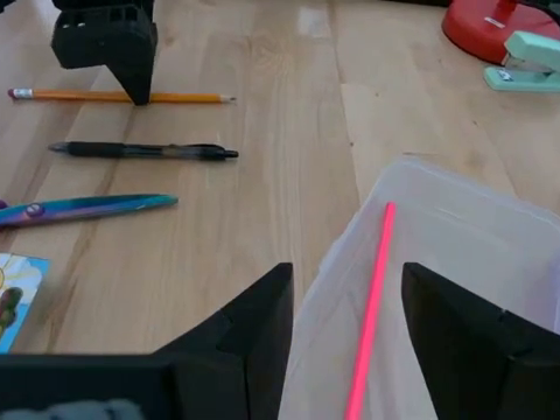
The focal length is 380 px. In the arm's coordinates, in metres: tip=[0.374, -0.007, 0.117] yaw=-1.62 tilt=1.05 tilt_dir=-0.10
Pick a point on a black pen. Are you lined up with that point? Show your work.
Black pen: at (201, 152)
Spot straight below the gripper: (307, 393)
Error right in the image ~ -0.088 m
Error up in the image ~ 0.173 m
Image right, in the arm's axes = (cos(yaw), sin(yaw)) = (cos(-1.62), sin(-1.62)) = (-0.049, -0.999)
Image up, in the arm's axes = (-sin(yaw), cos(yaw)) = (0.999, -0.049)
Move = error right * image right + error up * image up = -0.088 * (-0.049, -0.999) + 0.173 * (0.999, -0.049) = (0.177, 0.079) m
Goal = tip + move = (0.374, -0.007) + (0.177, 0.079) = (0.551, 0.072) m
Distance to move = sqrt(0.177**2 + 0.079**2) = 0.194 m
Lined up (within 0.02 m)? 0.194 >= 0.02, so no
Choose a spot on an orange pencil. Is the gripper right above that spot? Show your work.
Orange pencil: at (20, 93)
Spot straight below the gripper: (307, 393)
Error right in the image ~ -0.250 m
Error up in the image ~ 0.225 m
Image right, in the arm's axes = (cos(yaw), sin(yaw)) = (cos(-1.62), sin(-1.62)) = (-0.049, -0.999)
Image up, in the arm's axes = (-sin(yaw), cos(yaw)) = (0.999, -0.049)
Move = error right * image right + error up * image up = -0.250 * (-0.049, -0.999) + 0.225 * (0.999, -0.049) = (0.237, 0.239) m
Goal = tip + move = (0.374, -0.007) + (0.237, 0.239) = (0.611, 0.232) m
Distance to move = sqrt(0.237**2 + 0.239**2) = 0.337 m
Lined up (within 0.02 m)? 0.337 >= 0.02, so no
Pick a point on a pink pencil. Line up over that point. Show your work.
Pink pencil: at (383, 252)
Spot straight below the gripper: (307, 393)
Error right in the image ~ 0.052 m
Error up in the image ~ 0.093 m
Image right, in the arm's axes = (cos(yaw), sin(yaw)) = (cos(-1.62), sin(-1.62)) = (-0.049, -0.999)
Image up, in the arm's axes = (-sin(yaw), cos(yaw)) = (0.999, -0.049)
Move = error right * image right + error up * image up = 0.052 * (-0.049, -0.999) + 0.093 * (0.999, -0.049) = (0.090, -0.057) m
Goal = tip + move = (0.374, -0.007) + (0.090, -0.057) = (0.464, -0.064) m
Distance to move = sqrt(0.090**2 + (-0.057)**2) = 0.107 m
Lined up before the move (within 0.02 m)? 0.107 >= 0.02, so no
